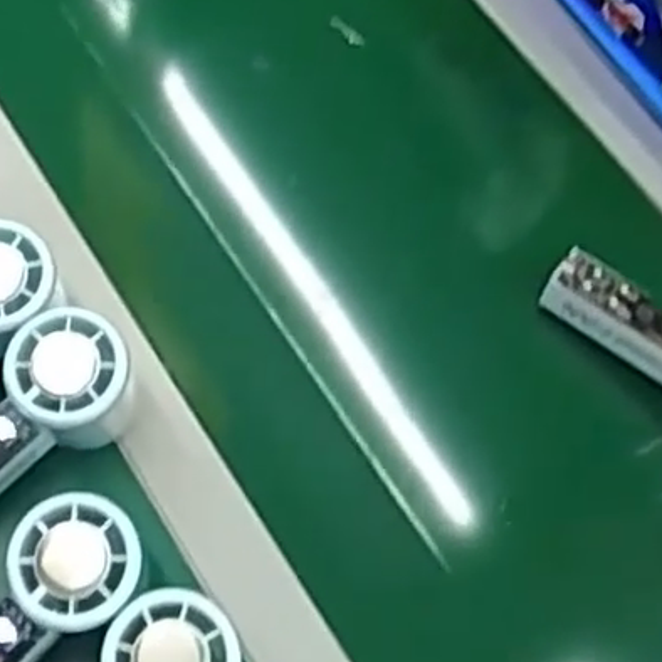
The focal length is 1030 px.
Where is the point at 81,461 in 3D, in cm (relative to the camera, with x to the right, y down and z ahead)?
(-12.6, 6.6, 50.5)

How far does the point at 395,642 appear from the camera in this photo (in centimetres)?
103.2

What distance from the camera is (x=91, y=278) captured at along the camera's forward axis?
559 millimetres

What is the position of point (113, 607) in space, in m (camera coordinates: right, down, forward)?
(-0.093, 0.118, 0.428)

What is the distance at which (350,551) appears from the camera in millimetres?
1051

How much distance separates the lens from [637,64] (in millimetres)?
647

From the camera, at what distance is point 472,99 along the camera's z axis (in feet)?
2.510

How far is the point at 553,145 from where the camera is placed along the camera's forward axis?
0.727 metres

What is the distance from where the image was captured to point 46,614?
16.73 inches

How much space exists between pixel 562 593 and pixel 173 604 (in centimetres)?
65.7

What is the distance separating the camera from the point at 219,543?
0.514 metres

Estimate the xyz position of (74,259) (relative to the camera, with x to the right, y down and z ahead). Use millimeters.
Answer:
(-142, -39, 559)

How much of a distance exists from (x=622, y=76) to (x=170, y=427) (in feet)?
1.161

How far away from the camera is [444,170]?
842 mm
